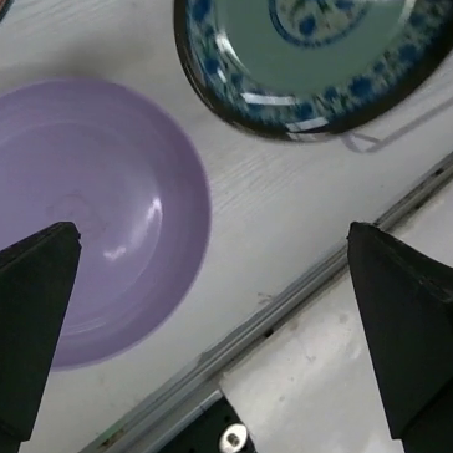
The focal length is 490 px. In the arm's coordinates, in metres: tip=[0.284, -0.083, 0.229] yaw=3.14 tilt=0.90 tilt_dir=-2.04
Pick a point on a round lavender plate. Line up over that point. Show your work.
Round lavender plate: pixel (85, 153)
Going straight down, the gripper lands at: (67, 175)
Error right in the picture ≈ 0.012 m
Error up in the picture ≈ 0.014 m
Picture right, in the arm's axes = (cos(yaw), sin(yaw)) = (cos(3.14), sin(3.14)) = (-1.000, 0.002)
Picture up, in the arm's axes = (-sin(yaw), cos(yaw)) = (-0.002, -1.000)
Move = error right × picture right + error up × picture up = 0.012 × (-1.000, 0.002) + 0.014 × (-0.002, -1.000) = (-0.012, -0.014) m
Target = tip + move = (0.284, -0.083) + (-0.012, -0.014) = (0.272, -0.097) m
Distance to move = √((-0.012)² + (-0.014)²) = 0.018 m
Lined up before the move (within 0.02 m)? 0.018 < 0.02, so yes
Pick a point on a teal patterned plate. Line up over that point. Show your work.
Teal patterned plate: pixel (301, 42)
Going straight down, the gripper lands at: (67, 175)
Error right in the picture ≈ 0.086 m
Error up in the picture ≈ 0.072 m
Picture right, in the arm's axes = (cos(yaw), sin(yaw)) = (cos(3.14), sin(3.14)) = (-1.000, 0.002)
Picture up, in the arm's axes = (-sin(yaw), cos(yaw)) = (-0.002, -1.000)
Move = error right × picture right + error up × picture up = 0.086 × (-1.000, 0.002) + 0.072 × (-0.002, -1.000) = (-0.086, -0.072) m
Target = tip + move = (0.284, -0.083) + (-0.086, -0.072) = (0.198, -0.155) m
Distance to move = √((-0.086)² + (-0.072)²) = 0.112 m
Lined up before the move (within 0.02 m)? 0.112 ≥ 0.02, so no
